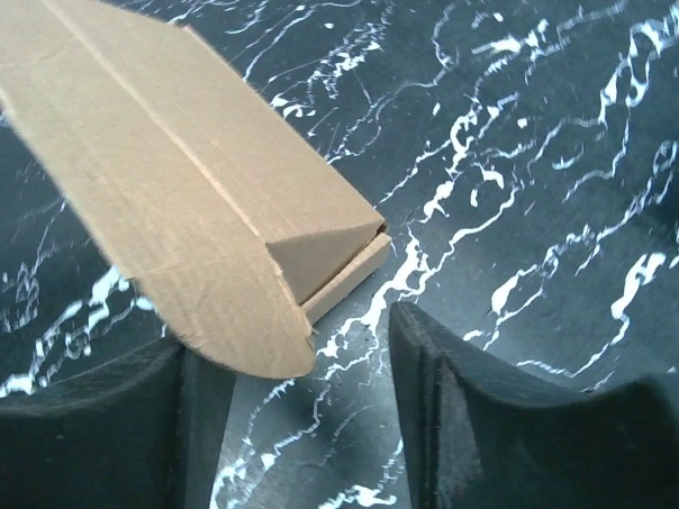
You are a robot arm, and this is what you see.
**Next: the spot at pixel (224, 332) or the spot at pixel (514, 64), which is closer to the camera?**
spot at pixel (224, 332)

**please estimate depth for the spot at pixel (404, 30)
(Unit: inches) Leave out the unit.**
12.7

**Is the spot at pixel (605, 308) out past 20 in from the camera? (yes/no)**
No

